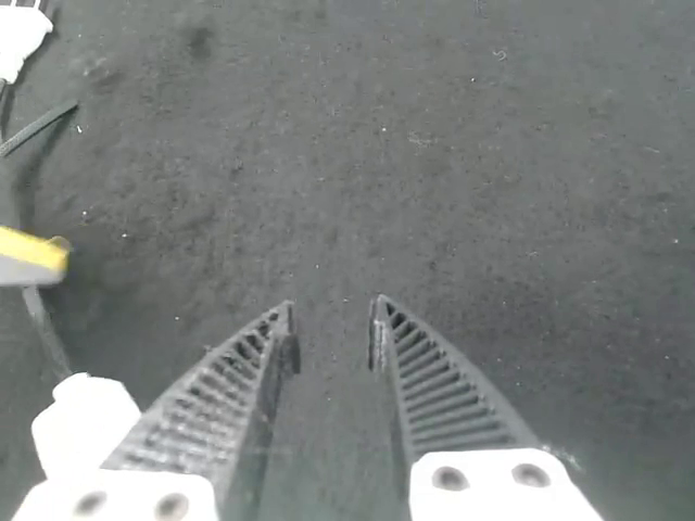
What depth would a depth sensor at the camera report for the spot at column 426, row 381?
approximately 10.1 centimetres
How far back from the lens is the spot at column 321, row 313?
approximately 19.2 centimetres
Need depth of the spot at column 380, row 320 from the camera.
approximately 12.6 centimetres
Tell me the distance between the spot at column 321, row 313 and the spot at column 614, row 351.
approximately 10.7 centimetres
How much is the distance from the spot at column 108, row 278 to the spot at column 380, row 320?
approximately 13.4 centimetres
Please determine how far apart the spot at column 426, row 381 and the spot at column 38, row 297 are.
approximately 17.7 centimetres
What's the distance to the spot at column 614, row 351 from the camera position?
approximately 17.8 centimetres
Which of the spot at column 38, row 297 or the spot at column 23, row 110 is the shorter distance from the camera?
the spot at column 38, row 297
